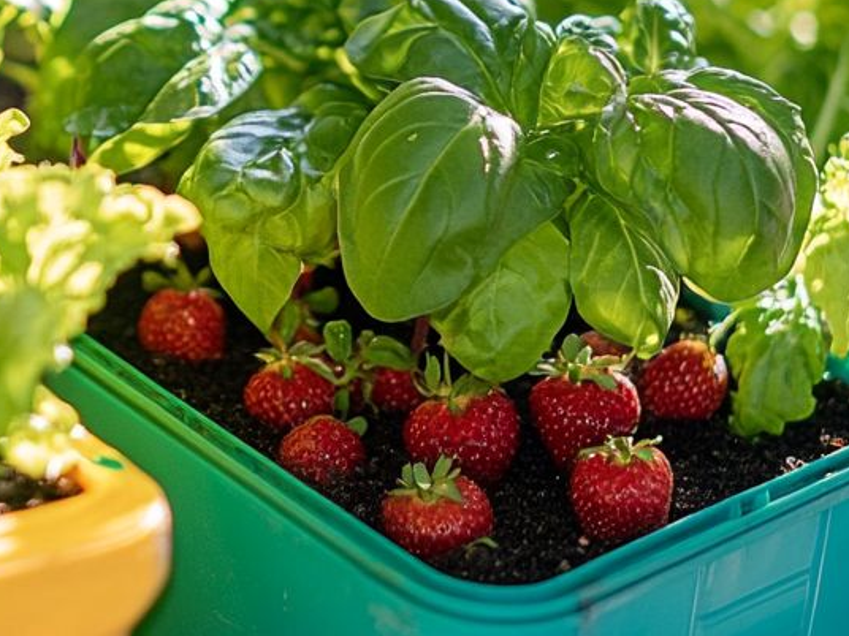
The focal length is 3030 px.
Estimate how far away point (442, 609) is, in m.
0.752
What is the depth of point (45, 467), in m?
0.745
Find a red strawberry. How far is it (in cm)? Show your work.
Position in the image: (582, 401)
Endpoints: (547, 448), (615, 355)
Size in the image = √((615 - 547)² + (448 - 355)²) = 115 px
Actual size ≈ 3.2 cm
Distance = focal length · actual size / size in the image = 3030 · 3.2 / 115 = 84.3 cm
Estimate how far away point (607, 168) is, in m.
0.805
